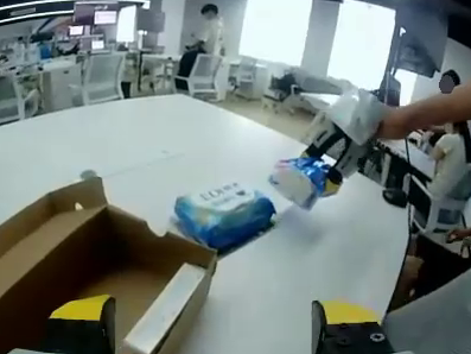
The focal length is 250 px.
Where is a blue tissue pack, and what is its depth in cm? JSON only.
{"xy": [224, 216], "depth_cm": 35.6}
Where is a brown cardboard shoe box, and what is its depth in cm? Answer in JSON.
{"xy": [71, 246], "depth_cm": 25.4}
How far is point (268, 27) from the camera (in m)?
4.640
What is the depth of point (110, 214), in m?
0.299
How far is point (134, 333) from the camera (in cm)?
19.7
